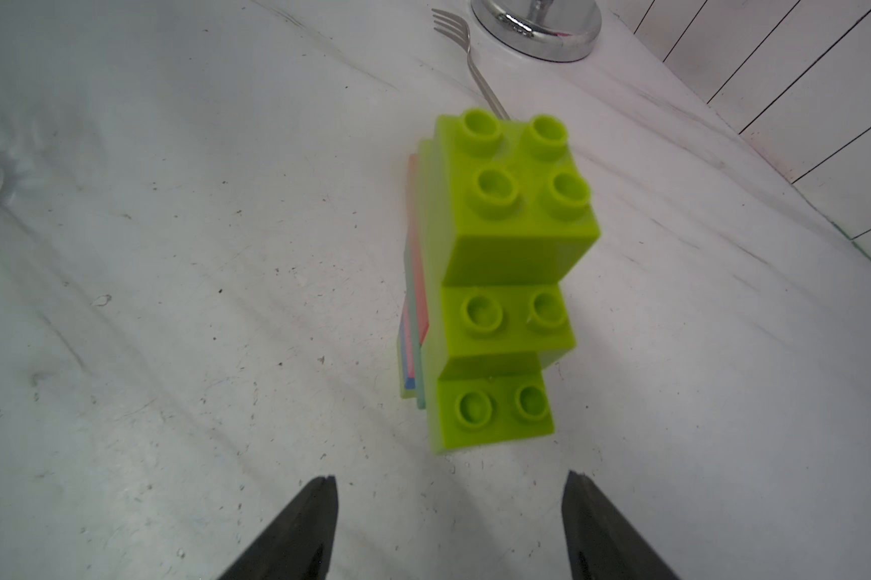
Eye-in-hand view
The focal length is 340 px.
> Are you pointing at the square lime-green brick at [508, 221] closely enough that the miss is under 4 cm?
No.
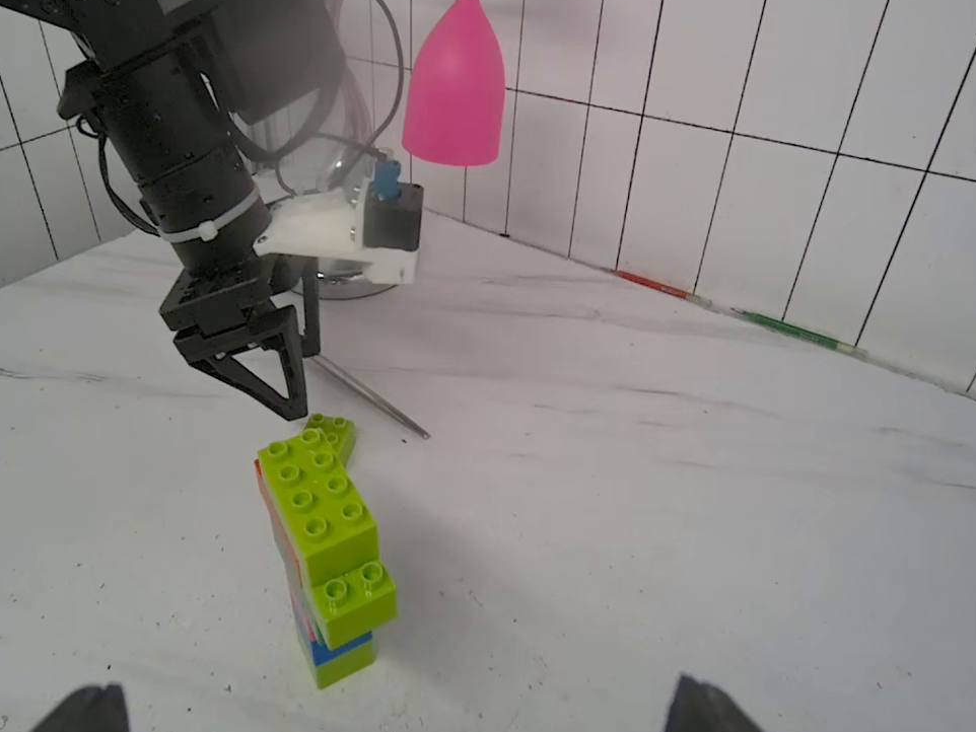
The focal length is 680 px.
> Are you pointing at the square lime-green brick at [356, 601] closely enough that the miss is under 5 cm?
No.
